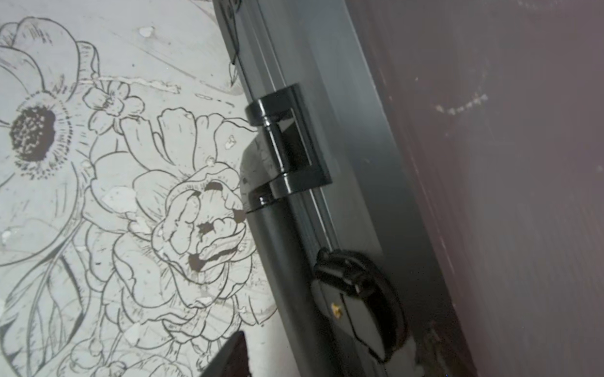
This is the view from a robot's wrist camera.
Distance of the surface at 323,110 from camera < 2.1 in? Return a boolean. False
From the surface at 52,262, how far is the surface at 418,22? 6.7 in.
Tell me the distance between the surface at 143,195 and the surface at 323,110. 4.1 in.
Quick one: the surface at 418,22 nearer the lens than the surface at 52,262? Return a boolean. True
